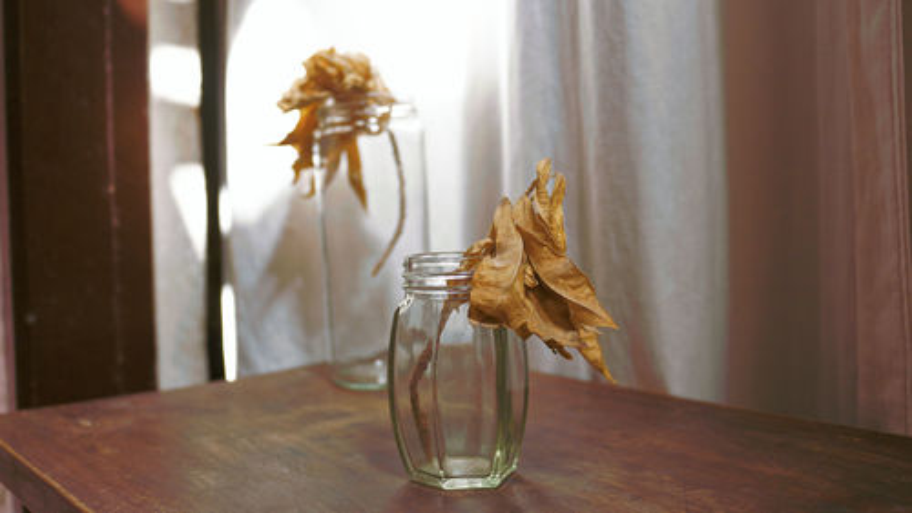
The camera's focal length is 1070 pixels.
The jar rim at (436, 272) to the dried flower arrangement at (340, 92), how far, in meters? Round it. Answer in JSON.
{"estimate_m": 0.32}

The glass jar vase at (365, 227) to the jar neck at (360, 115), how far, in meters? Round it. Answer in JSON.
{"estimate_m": 0.10}

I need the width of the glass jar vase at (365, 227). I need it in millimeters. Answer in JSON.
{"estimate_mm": 93}

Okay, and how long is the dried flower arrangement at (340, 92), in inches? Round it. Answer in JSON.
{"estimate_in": 8}

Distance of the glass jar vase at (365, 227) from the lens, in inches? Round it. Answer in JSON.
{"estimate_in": 37}

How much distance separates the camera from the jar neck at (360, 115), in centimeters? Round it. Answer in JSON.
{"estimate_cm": 92}

